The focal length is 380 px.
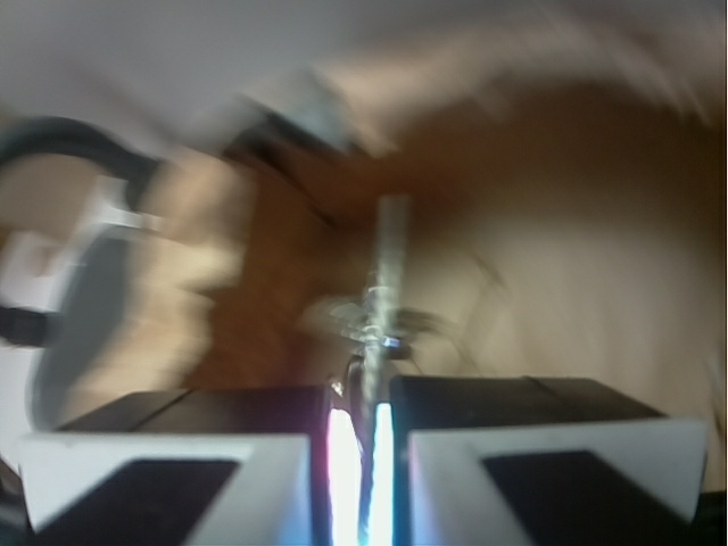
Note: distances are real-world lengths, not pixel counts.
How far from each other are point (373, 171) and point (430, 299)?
6.6cm

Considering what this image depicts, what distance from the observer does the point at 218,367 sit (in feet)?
0.560

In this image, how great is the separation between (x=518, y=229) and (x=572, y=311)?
43mm

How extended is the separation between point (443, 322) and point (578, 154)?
0.089 metres

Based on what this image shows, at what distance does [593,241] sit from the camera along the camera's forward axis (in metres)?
0.160

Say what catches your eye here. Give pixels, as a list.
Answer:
- silver keys (381,319)

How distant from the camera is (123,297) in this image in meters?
0.284

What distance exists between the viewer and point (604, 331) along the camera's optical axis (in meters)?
0.152

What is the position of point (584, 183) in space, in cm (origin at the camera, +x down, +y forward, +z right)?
(-3.9, 15.0, 9.9)

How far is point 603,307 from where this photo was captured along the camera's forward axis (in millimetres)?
154

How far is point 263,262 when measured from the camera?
0.173m

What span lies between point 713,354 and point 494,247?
0.098 meters

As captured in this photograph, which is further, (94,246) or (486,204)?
(94,246)

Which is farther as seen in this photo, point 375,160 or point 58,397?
point 58,397

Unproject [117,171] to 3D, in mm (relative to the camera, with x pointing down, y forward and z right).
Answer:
(-66, 224, -141)

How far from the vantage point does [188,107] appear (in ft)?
0.742

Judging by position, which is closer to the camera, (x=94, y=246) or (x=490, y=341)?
(x=490, y=341)

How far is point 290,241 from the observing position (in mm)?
184
